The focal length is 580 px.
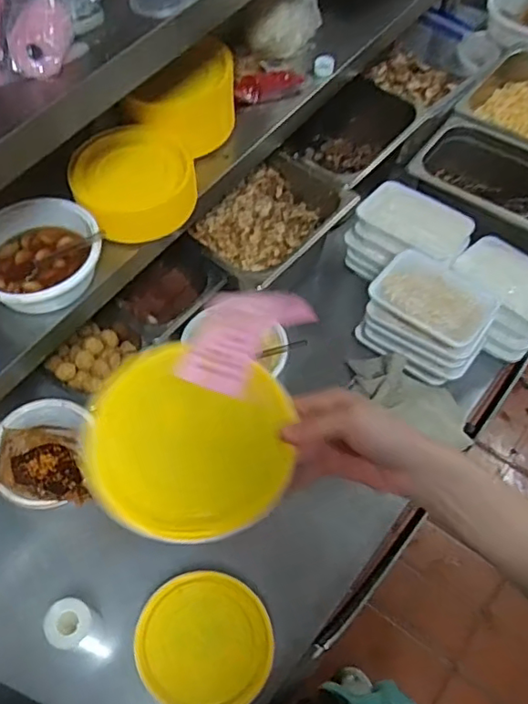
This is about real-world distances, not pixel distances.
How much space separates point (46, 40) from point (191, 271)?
1.584ft

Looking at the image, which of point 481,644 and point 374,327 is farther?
point 481,644

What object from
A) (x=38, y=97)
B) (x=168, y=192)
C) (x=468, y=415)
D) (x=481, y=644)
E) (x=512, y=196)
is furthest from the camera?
(x=481, y=644)

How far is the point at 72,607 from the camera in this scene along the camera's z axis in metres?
0.674

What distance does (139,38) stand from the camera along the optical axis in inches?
25.17

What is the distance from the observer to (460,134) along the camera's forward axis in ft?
3.817

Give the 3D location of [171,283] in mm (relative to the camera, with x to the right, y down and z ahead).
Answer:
(-163, -115, 1000)

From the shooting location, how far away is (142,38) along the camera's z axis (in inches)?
25.18

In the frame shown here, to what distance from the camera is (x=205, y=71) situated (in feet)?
2.884

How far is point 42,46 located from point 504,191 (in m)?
0.871

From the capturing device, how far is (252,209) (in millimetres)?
1062

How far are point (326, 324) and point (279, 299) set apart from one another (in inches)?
26.94

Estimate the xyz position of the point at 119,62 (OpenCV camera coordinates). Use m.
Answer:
(-0.155, -0.301, 0.630)

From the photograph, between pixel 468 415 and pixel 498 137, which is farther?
pixel 498 137

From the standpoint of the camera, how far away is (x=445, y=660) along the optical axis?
4.932 feet

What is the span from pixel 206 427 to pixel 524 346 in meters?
0.693

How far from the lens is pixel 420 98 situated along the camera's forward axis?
1342 millimetres

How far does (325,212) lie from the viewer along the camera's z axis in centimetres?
105.9

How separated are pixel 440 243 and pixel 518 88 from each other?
51.7cm

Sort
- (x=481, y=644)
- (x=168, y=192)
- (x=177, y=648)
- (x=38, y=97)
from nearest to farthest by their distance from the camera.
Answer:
(x=38, y=97) → (x=177, y=648) → (x=168, y=192) → (x=481, y=644)

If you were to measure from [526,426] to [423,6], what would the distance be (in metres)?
1.231

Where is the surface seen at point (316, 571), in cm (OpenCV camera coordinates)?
(7.6, 32.8, 83.9)

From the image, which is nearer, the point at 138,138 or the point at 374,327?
the point at 138,138
